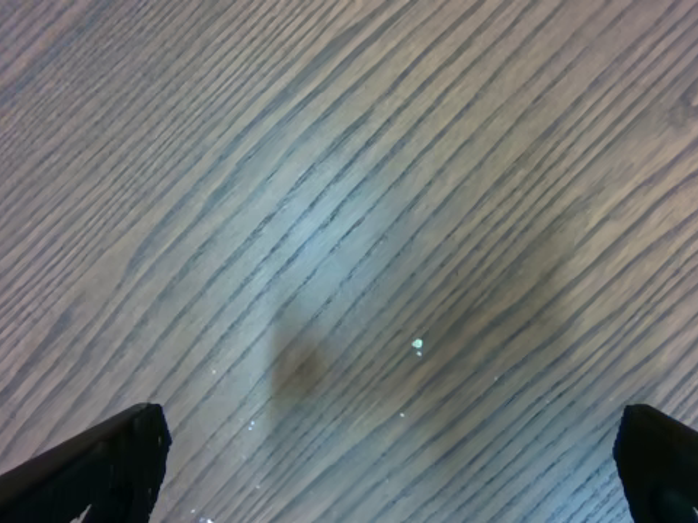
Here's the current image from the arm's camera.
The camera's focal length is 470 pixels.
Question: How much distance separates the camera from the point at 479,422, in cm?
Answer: 18.9

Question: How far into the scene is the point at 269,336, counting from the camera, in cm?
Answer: 19.8

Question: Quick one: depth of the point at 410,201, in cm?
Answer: 19.4

